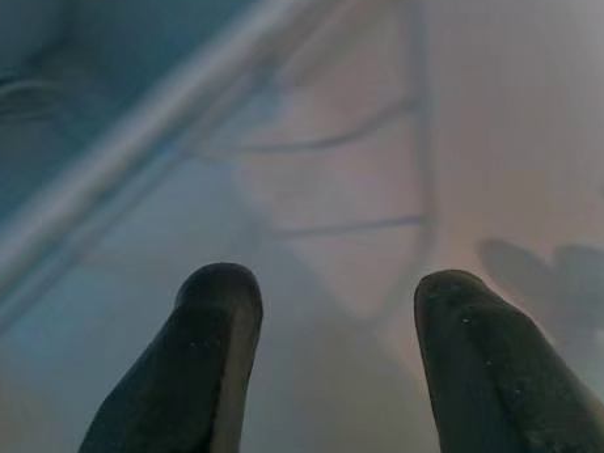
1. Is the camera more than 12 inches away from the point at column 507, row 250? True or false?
False
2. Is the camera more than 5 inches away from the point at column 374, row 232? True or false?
True
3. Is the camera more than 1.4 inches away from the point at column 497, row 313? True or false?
True
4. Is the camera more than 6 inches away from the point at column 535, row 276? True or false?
True
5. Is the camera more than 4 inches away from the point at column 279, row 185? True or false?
True
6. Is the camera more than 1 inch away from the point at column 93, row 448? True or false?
True
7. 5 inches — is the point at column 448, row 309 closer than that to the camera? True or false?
True
